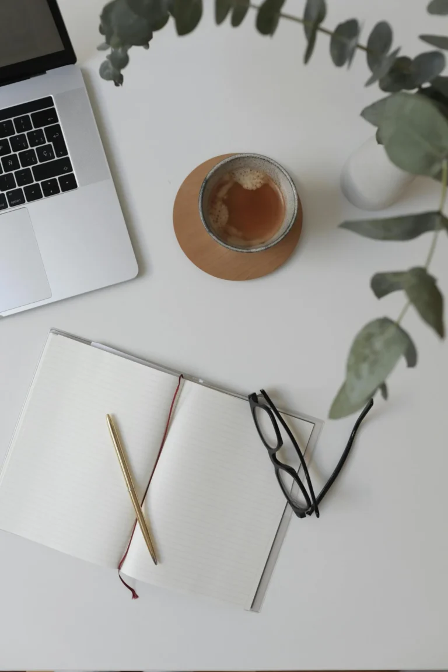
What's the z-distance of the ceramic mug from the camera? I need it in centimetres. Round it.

71 cm.

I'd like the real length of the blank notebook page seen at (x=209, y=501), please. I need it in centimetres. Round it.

20 cm.

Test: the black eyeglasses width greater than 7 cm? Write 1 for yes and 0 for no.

1

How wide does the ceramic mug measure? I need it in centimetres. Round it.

9 cm.

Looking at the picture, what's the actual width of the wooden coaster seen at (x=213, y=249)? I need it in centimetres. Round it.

12 cm.

